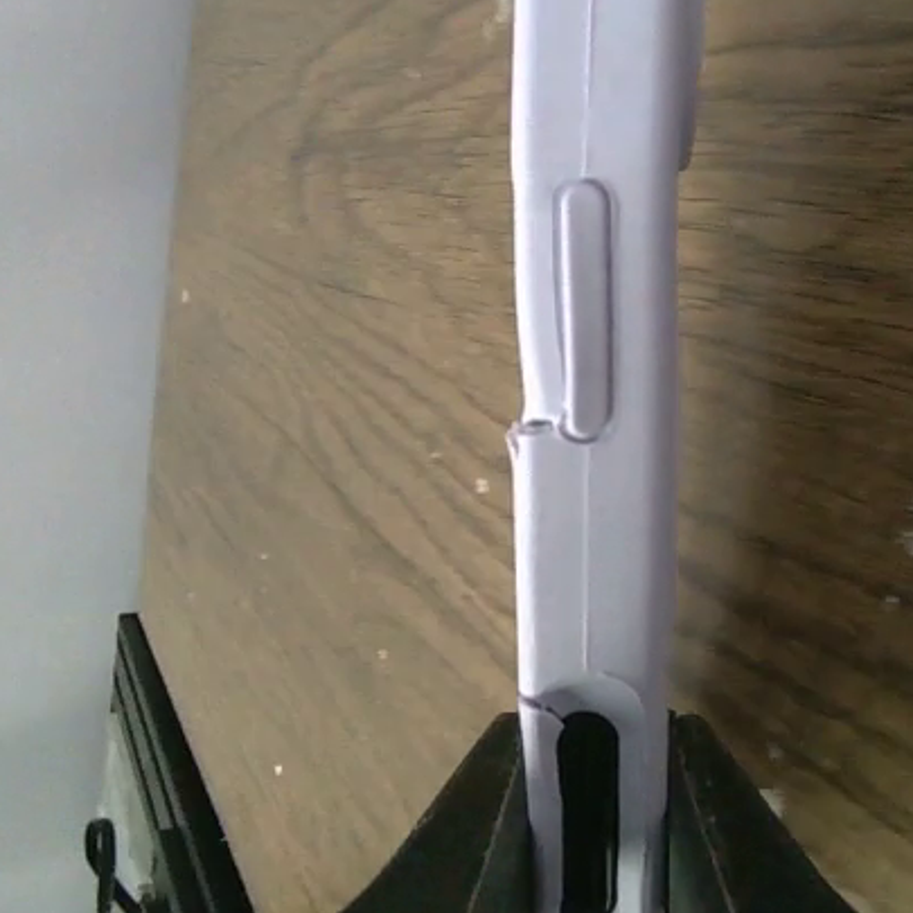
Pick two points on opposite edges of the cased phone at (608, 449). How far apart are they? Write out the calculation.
Physical span: about 1.3 cm
Endpoints: (509, 447), (676, 452)
Apparent span = sqrt((676 - 509)^2 + (452 - 447)^2) = 167 px
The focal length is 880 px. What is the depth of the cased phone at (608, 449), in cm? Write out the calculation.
Depth = focal length * physical span / apparent span = 880 * 1.3 / 167 = 6.9 cm
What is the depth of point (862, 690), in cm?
12.1
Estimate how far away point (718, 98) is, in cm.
14.7
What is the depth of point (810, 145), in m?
0.13
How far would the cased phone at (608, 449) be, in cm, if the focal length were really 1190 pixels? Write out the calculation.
Depth = focal length * physical span / apparent span = 1190 * 1.3 / 167 = 9.3 cm
